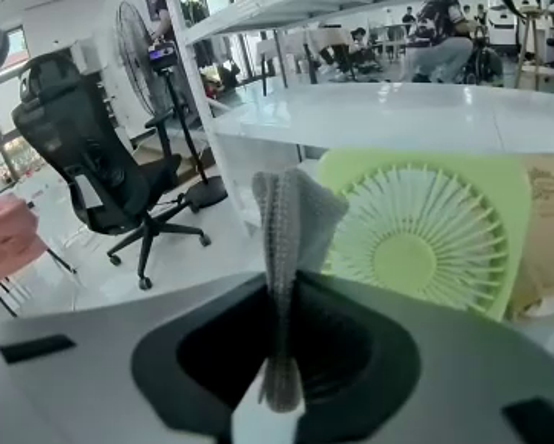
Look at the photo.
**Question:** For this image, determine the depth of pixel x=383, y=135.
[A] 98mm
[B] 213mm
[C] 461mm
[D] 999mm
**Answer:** C

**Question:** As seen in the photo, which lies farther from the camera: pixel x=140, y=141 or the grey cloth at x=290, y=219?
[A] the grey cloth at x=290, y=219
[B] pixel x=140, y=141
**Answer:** B

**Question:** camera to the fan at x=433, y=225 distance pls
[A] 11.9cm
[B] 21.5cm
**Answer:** A

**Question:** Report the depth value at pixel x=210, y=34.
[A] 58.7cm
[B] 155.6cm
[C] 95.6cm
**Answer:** A

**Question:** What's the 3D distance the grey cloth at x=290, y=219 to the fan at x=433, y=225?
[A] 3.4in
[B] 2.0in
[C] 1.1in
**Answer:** A

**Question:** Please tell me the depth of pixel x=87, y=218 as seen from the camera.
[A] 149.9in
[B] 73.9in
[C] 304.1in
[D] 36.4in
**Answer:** D

